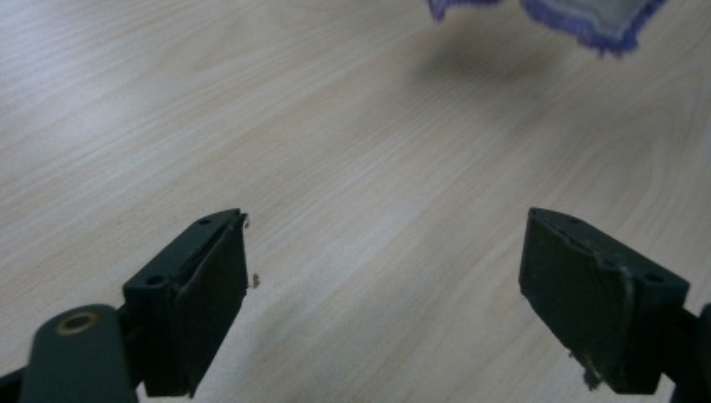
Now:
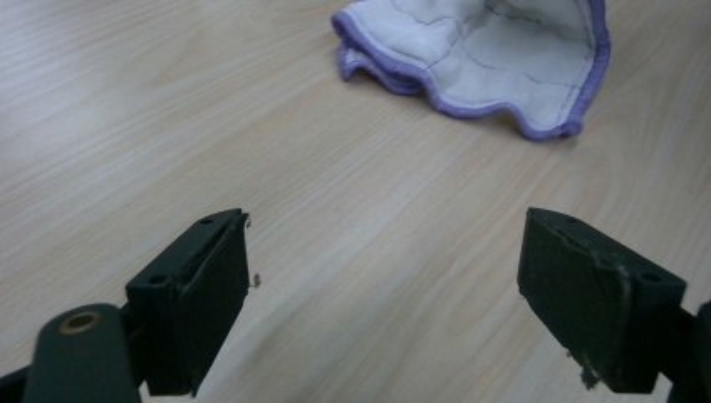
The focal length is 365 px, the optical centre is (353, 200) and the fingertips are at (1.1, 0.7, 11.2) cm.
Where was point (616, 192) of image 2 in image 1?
[659, 181]
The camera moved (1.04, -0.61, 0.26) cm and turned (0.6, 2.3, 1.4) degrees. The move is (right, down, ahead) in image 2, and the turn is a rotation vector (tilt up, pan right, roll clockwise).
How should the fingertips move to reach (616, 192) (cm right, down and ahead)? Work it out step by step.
Match in image 1: (659, 181)
Lens distortion: small
Corrected for the turn = (659, 181) rotated by (-0.6, -2.3, -1.4) degrees = (634, 178)
Disparity in x = 634 − 616 = 18 px
Pixels from centre = 634 − 353 = 281 px
Depth = (focal length × move right − pixels from centre × move ahead) ÷ disparity = (365 × 1.04 − 281 × 0.26) ÷ 18 = (379.6 − 73.06) ÷ 18 = 306.54 ÷ 18 = 17.0 cm
Right of the camera ≈ 12.4 cm
Down from the camera ≈ -0.4 cm
Offset = (right, down, depth) − fingertips = (12.4, -0.4, 17.0) − (1.1, 0.7, 11.2) = (11.3, -1.1, 5.8) cm
Between the fingers? no
